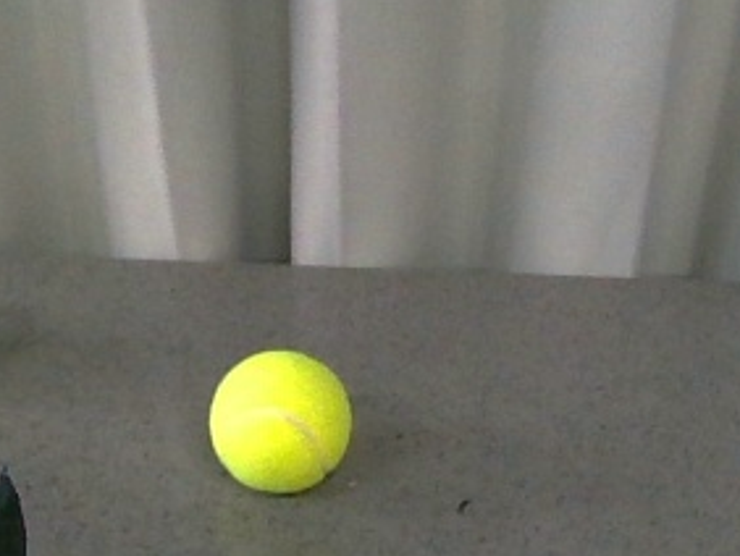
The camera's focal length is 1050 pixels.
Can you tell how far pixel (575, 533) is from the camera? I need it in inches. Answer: approx. 19.3 inches
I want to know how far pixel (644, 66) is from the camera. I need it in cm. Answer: approx. 63.0 centimetres
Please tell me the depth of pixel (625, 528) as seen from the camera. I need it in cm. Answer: approx. 49.3 centimetres
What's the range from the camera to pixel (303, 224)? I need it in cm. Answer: approx. 70.2 centimetres
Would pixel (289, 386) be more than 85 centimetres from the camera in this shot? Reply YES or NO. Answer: NO
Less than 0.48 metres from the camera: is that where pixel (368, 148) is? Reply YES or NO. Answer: NO
